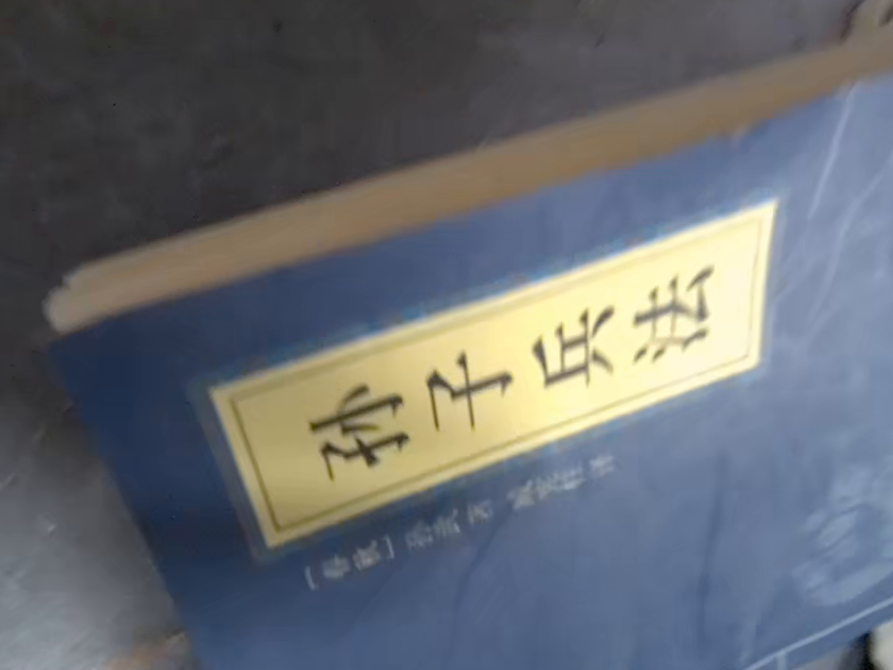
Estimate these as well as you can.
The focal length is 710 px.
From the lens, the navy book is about 0.12 metres away.
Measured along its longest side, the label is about 0.09 metres.
